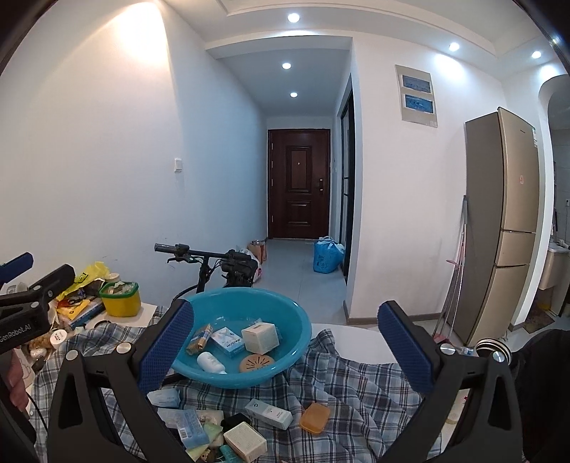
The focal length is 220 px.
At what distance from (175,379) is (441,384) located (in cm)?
48.0

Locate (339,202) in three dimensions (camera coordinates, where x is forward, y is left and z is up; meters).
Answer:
(3.259, -0.850, 0.545)

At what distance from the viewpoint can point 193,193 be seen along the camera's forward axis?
1.56m

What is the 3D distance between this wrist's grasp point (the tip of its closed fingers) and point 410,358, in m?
0.08

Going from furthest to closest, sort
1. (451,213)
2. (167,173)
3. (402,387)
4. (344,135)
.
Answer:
(344,135) → (451,213) → (167,173) → (402,387)

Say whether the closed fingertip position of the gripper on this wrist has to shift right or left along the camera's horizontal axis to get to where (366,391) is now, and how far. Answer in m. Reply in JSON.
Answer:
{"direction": "right", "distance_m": 0.161}

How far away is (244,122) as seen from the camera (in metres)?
2.55

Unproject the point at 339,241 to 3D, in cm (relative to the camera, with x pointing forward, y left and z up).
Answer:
(328.1, -84.7, -5.4)

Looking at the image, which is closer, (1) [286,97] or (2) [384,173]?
(2) [384,173]

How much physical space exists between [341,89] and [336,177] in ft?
4.87

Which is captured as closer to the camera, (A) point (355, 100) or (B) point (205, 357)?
(B) point (205, 357)

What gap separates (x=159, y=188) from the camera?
3.782 feet

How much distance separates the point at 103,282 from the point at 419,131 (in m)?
2.00

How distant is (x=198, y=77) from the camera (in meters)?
1.32

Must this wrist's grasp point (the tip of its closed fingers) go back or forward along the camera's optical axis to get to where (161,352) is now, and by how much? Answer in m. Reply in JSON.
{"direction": "back", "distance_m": 0.060}

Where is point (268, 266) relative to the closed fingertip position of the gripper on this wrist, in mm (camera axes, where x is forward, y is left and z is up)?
(2879, 218, -356)

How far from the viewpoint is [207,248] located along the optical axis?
1.85 m

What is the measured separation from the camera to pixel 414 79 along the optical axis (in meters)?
1.12

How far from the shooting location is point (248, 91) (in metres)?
2.52

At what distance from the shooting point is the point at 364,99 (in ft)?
4.13

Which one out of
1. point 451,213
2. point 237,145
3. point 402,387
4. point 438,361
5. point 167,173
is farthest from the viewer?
point 237,145

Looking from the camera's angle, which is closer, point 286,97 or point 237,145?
point 237,145

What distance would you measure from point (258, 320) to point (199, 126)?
159.9 cm

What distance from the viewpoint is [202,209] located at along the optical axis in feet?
5.70

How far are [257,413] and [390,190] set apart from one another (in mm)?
1513

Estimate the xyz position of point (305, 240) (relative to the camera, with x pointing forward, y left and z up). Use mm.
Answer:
(4300, -425, -42)

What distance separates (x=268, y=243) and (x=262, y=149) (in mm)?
1708
